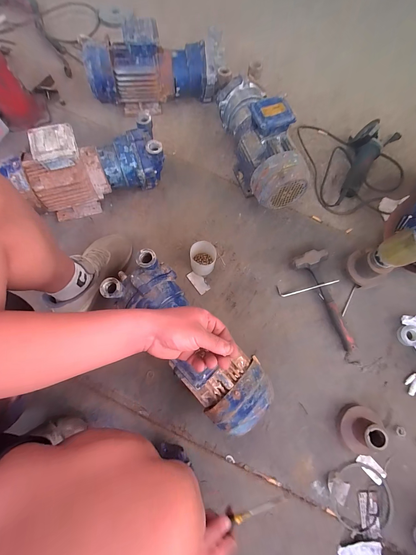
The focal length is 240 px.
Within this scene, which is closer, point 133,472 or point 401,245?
point 133,472

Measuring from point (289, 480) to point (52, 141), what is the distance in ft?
3.582

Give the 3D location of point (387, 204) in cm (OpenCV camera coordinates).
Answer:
(62.9, -25.7, 84.1)

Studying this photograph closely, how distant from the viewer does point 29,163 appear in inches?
25.87

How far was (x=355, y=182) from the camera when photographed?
0.814 metres

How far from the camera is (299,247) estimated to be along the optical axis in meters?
0.794

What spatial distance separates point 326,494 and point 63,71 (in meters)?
1.681

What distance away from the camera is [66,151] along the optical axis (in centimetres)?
61.7

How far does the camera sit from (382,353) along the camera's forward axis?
73.3 centimetres

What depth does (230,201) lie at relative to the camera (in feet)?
2.725

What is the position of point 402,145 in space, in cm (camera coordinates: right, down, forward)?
(76.8, -52.3, 94.7)

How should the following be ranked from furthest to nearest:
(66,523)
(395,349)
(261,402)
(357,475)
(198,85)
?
(198,85) > (395,349) > (357,475) > (261,402) > (66,523)

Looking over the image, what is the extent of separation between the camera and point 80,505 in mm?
249

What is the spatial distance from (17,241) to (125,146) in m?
0.496

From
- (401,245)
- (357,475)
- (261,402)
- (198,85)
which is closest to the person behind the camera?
(261,402)

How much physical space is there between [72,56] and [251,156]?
0.908 metres

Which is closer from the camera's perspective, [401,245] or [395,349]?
[401,245]

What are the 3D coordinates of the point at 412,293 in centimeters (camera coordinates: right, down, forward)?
(62.8, 5.0, 73.8)

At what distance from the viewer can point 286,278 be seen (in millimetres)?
771

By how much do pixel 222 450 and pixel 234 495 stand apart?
10.8cm

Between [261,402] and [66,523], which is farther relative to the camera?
[261,402]

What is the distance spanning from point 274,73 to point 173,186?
2.217ft

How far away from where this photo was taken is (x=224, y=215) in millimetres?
821
